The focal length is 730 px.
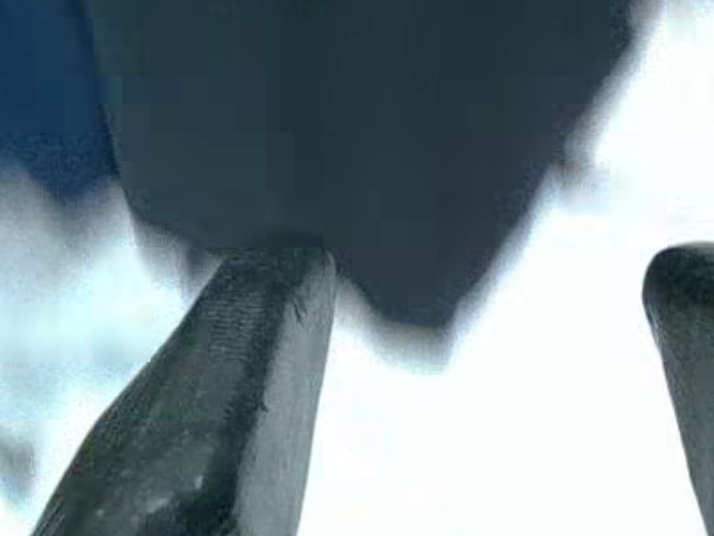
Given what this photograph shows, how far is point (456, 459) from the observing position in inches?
30.87

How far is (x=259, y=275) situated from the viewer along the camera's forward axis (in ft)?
0.26

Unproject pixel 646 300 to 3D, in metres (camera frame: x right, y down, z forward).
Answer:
(0.040, 0.005, 0.098)

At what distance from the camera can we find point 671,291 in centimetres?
8.8

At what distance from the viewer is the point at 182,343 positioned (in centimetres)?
7.1

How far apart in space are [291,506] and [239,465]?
0.02 m

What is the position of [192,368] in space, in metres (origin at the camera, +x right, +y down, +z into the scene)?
(-0.014, 0.009, 0.067)

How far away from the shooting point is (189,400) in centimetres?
6.5

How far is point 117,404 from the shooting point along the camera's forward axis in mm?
67

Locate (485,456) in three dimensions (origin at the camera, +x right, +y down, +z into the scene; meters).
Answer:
(0.137, 0.199, 0.779)

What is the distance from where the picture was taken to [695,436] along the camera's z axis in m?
0.09

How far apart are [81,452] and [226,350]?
1.4 centimetres

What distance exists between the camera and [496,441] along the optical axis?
0.78m

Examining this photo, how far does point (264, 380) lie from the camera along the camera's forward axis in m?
0.07
